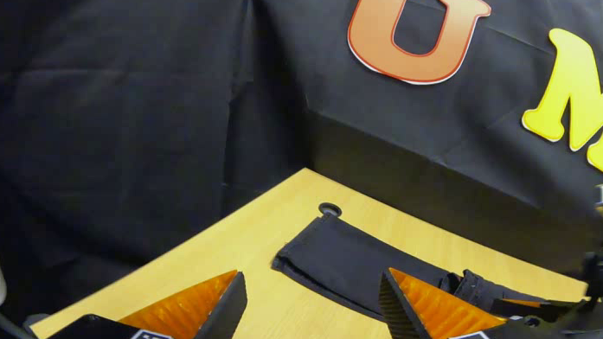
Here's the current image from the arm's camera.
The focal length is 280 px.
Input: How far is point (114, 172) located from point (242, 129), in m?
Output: 0.384
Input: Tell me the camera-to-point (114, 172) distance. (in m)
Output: 0.549
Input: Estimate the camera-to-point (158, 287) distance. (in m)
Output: 0.292
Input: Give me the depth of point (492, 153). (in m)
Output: 0.513
